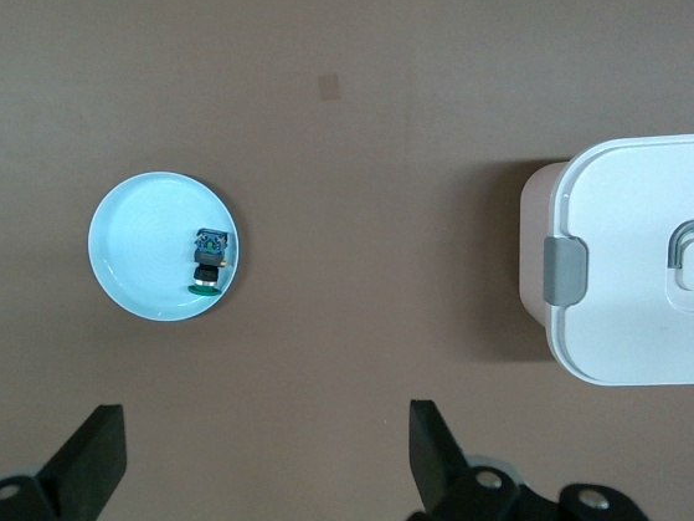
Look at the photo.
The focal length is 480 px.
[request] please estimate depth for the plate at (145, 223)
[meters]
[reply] Its depth is about 0.596 meters.
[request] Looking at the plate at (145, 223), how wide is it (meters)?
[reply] About 0.183 meters, judging by the image.
